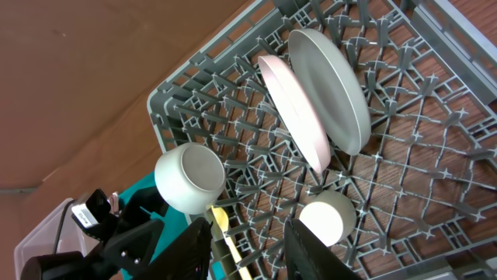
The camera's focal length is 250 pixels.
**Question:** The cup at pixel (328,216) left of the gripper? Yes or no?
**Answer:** No.

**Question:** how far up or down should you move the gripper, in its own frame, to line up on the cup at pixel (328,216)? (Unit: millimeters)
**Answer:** Down: 153 millimeters.

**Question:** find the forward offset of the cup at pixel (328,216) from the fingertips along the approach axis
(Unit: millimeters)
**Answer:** 181 millimeters.

